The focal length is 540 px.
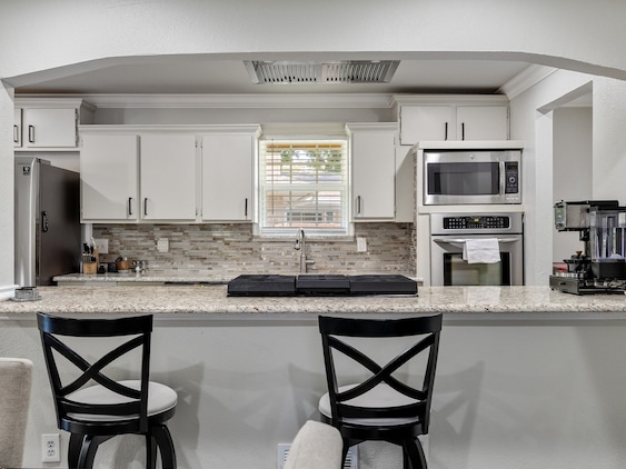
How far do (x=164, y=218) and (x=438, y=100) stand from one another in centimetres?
245

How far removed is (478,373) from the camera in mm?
2315

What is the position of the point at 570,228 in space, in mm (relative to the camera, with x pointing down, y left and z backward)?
(-29, -1238, -2547)

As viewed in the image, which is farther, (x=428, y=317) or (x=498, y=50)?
(x=498, y=50)

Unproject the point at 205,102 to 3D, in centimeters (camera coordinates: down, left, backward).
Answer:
(-113, 93, -467)

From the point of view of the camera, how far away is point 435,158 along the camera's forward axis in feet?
13.2

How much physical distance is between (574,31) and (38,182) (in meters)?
3.53

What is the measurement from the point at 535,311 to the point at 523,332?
165mm

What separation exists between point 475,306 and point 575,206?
80cm

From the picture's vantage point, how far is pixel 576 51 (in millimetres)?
2305

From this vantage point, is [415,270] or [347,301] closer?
[347,301]

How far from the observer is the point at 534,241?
385 cm

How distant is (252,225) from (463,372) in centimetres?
277

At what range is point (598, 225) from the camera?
2.54 m

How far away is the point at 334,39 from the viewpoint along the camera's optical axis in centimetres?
233

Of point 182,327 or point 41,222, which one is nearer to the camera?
point 182,327

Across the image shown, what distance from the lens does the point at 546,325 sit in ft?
7.60

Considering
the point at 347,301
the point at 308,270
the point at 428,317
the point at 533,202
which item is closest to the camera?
the point at 428,317

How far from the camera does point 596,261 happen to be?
98.1 inches

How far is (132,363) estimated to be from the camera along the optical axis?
92.8 inches

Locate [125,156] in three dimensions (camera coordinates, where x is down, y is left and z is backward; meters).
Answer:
(-0.64, 1.54, -4.47)

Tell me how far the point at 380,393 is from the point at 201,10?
69.0 inches

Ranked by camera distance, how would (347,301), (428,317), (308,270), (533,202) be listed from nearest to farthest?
1. (428,317)
2. (347,301)
3. (533,202)
4. (308,270)
